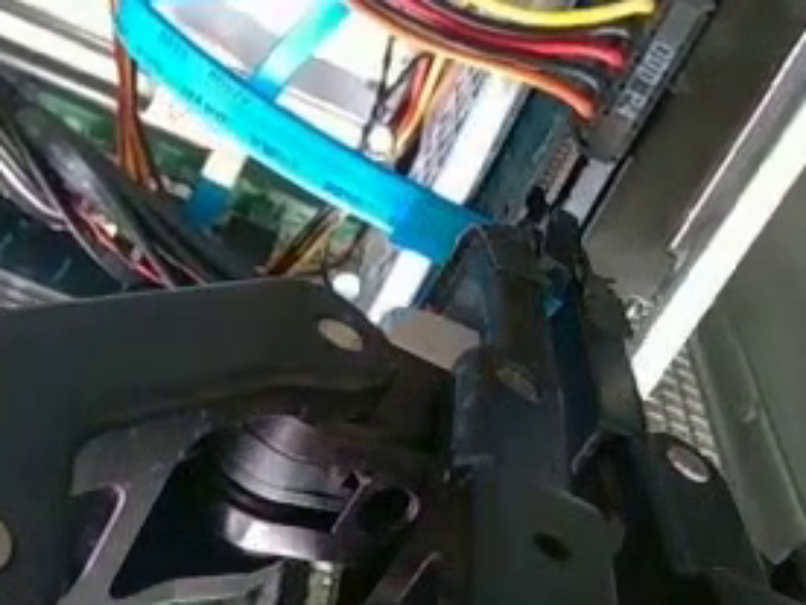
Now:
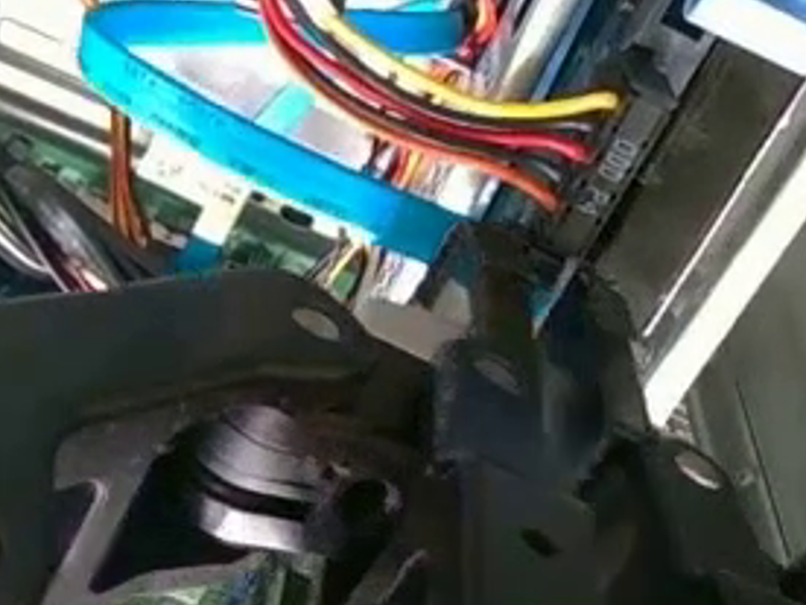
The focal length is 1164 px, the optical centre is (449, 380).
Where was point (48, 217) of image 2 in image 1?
[58, 159]
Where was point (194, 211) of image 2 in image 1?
[199, 157]
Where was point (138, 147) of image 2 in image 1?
[144, 98]
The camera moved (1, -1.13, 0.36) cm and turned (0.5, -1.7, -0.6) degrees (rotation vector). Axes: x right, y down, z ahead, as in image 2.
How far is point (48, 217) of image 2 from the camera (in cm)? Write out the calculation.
Match in image 1: (58, 159)
Lens distortion: small
Without the rotation = (58, 159) rotated by (-0.5, 1.7, 0.6) degrees = (99, 168)
Disparity in x = 99 - 48 = 51 px
Pixels from centre = 99 - 449 = -350 px
Depth = (focal length * move right - pixels from centre * move ahead) / disparity = (1164 * 1 - (-350) * 0.36) / 51 = (1164 - (-126)) / 51 = 1290 / 51 = 25.3 cm
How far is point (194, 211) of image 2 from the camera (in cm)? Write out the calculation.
Match in image 1: (199, 157)
Lens distortion: small
Without the rotation = (199, 157) rotated by (-0.5, 1.7, 0.6) degrees = (238, 166)
Disparity in y = 166 - 211 = -45 px
Pixels from centre = 166 - 380 = -214 px
Depth = (focal length * move down - pixels from centre * move ahead) / disparity = (1164 * (-1.13) - (-214) * 0.36) / (-45) = (-1315.32 - (-77.04)) / (-45) = -1238.28 / (-45) = 27.5 cm
